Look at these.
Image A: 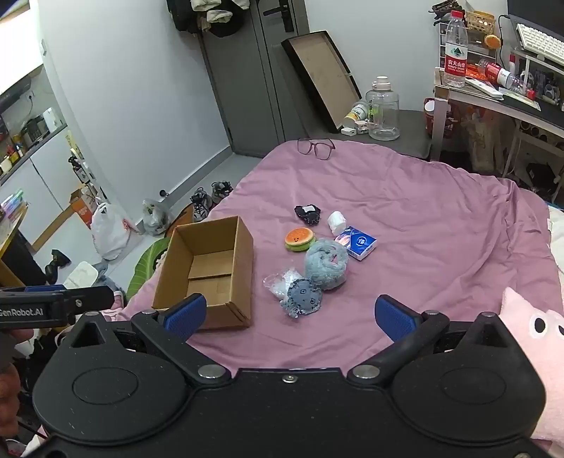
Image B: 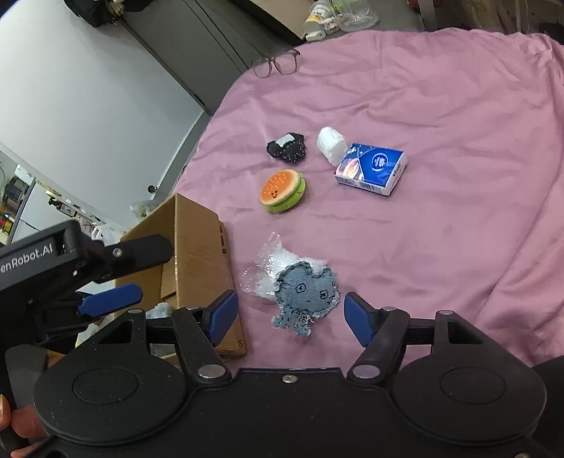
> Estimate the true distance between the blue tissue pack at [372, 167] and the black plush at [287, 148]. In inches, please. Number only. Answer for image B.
5.7
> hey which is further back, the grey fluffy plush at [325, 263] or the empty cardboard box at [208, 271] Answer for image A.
empty cardboard box
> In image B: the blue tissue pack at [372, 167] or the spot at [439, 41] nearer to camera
blue tissue pack at [372, 167]
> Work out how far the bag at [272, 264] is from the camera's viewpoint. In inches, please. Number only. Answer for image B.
11.0
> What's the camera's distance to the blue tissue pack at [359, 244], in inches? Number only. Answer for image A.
19.5
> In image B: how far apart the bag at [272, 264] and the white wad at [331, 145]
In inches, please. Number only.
6.4
